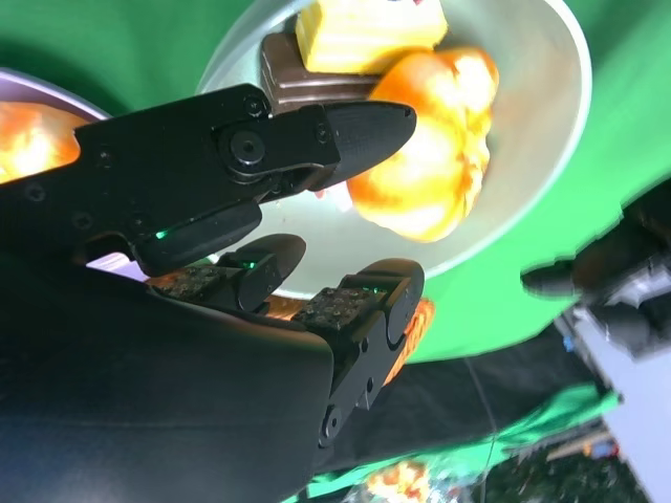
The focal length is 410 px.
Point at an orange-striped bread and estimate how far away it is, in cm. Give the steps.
Location: (430, 157)
Endpoints: (401, 235), (450, 51)
Apparent size = sqrt((450 - 401)**2 + (235 - 51)**2) = 190 px
Real size ~ 9.8 cm
Distance from the camera = focal length * real size / apparent size = 410 * 9.8 / 190 = 21.1 cm
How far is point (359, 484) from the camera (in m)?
0.96
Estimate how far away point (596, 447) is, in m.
2.88
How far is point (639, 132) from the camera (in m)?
0.36
